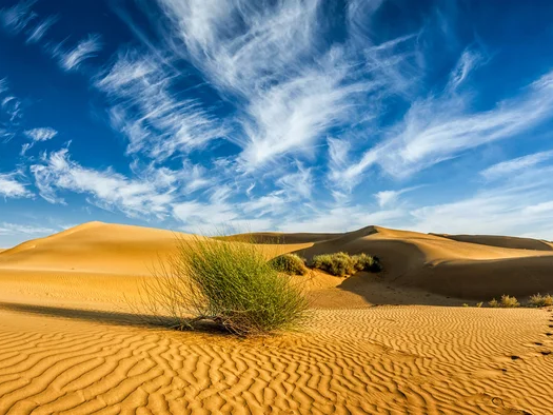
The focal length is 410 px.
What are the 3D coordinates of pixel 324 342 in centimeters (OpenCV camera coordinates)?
(97, 271, 823)

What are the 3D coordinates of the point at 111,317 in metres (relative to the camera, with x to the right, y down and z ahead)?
(-3.94, 2.62, 9.71)

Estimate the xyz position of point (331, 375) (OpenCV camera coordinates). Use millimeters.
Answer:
(824, 2537, 6203)

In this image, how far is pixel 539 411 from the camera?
5306 millimetres

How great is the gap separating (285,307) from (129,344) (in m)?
3.32

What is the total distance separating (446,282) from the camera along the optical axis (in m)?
23.9

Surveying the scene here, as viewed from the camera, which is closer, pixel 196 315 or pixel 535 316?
pixel 196 315

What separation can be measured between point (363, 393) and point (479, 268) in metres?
21.4

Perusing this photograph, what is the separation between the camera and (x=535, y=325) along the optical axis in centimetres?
1119

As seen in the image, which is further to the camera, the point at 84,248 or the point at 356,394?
the point at 84,248

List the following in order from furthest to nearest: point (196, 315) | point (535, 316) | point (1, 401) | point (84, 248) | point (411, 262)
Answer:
1. point (84, 248)
2. point (411, 262)
3. point (535, 316)
4. point (196, 315)
5. point (1, 401)

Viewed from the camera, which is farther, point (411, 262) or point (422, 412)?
point (411, 262)

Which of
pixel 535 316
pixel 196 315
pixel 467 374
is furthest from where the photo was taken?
pixel 535 316

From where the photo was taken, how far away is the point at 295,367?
643cm

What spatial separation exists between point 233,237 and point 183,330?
8.29 ft

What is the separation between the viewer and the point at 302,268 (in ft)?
81.8

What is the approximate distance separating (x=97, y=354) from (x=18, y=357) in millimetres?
917

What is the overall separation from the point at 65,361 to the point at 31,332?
185 centimetres

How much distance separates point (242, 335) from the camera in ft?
26.1

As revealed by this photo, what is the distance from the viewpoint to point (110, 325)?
7.92m

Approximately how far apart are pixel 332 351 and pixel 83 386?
4.44 metres

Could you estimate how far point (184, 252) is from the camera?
8.96m

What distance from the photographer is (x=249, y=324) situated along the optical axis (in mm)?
7953
